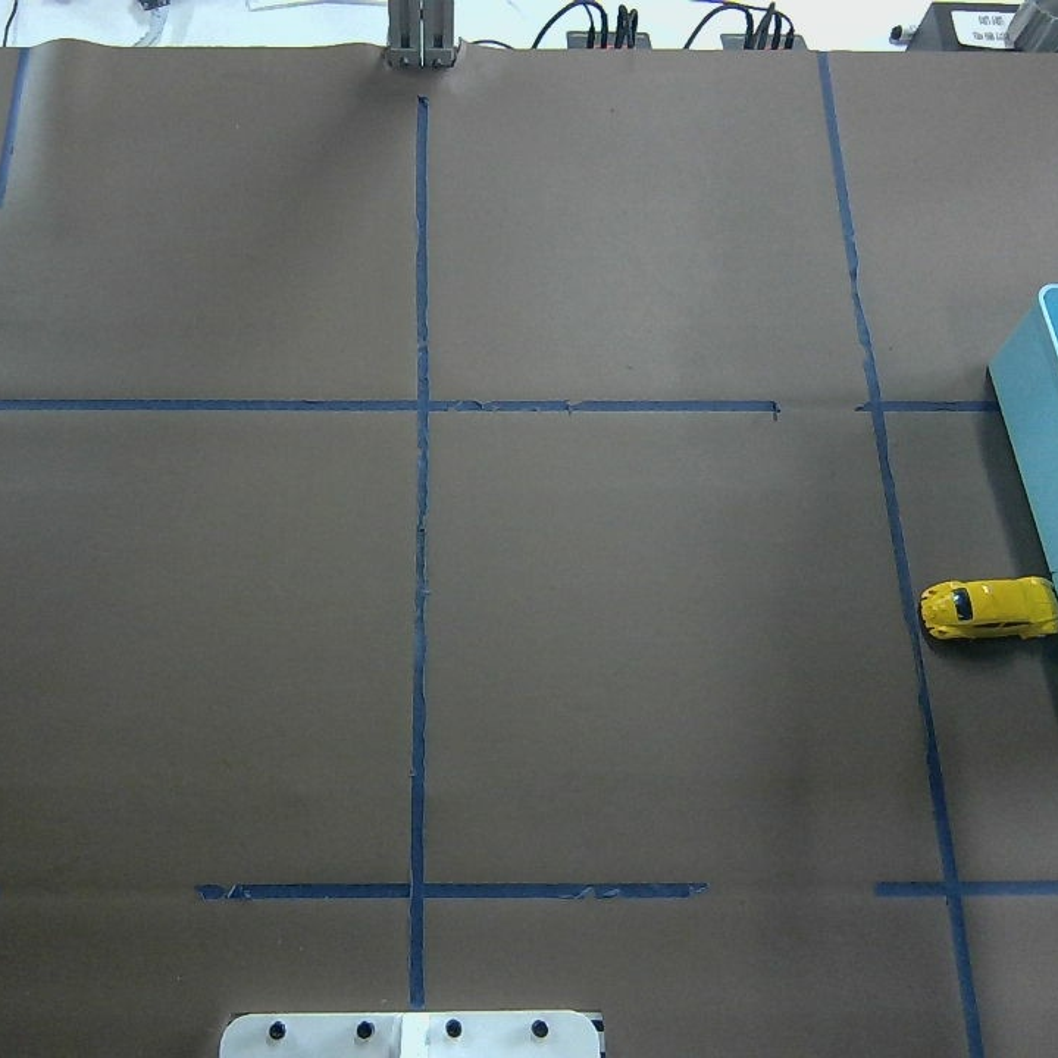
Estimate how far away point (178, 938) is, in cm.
74.2
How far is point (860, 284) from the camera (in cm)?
94.3
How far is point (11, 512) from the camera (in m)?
0.86
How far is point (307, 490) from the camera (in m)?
0.87
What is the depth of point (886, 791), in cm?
78.6
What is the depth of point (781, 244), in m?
0.96
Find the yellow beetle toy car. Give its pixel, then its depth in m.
(1017, 606), 0.798 m
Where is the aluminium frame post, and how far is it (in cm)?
(420, 33), 99.3 cm
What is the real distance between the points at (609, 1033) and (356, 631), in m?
0.35
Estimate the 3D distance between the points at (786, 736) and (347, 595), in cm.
36.4
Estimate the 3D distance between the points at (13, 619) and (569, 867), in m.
0.48
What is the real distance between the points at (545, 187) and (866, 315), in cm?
32.0
